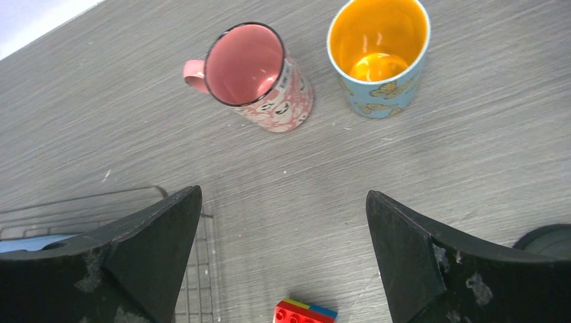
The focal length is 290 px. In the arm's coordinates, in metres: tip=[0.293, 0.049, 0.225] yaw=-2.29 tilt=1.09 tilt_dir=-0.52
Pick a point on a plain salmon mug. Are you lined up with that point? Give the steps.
Plain salmon mug: at (248, 73)
Spot straight below the gripper: (346, 206)
Offset right in the picture ~ -0.096 m
Offset up in the picture ~ 0.150 m
Picture right, in the arm's axes = (cos(yaw), sin(yaw)) = (cos(-2.29), sin(-2.29)) = (-0.659, -0.752)
Picture up, in the arm's axes = (-sin(yaw), cos(yaw)) = (0.752, -0.659)
Move = offset right * picture right + offset up * picture up = -0.096 * (-0.659, -0.752) + 0.150 * (0.752, -0.659) = (0.176, -0.027) m
New position = tip + move = (0.293, 0.049) + (0.176, -0.027) = (0.469, 0.022) m
Length of the move = sqrt(0.176**2 + (-0.027)**2) = 0.178 m
Lined up (within 0.02 m)? 0.178 >= 0.02, so no
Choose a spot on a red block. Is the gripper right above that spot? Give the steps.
Red block: at (294, 311)
Spot straight below the gripper: (346, 206)
Offset right in the picture ~ -0.054 m
Offset up in the picture ~ -0.113 m
Picture right, in the arm's axes = (cos(yaw), sin(yaw)) = (cos(-2.29), sin(-2.29)) = (-0.659, -0.752)
Picture up, in the arm's axes = (-sin(yaw), cos(yaw)) = (0.752, -0.659)
Move = offset right * picture right + offset up * picture up = -0.054 * (-0.659, -0.752) + (-0.113) * (0.752, -0.659) = (-0.049, 0.115) m
New position = tip + move = (0.293, 0.049) + (-0.049, 0.115) = (0.244, 0.164) m
Length of the move = sqrt((-0.049)**2 + 0.115**2) = 0.125 m
Lined up (within 0.02 m)? 0.125 >= 0.02, so no
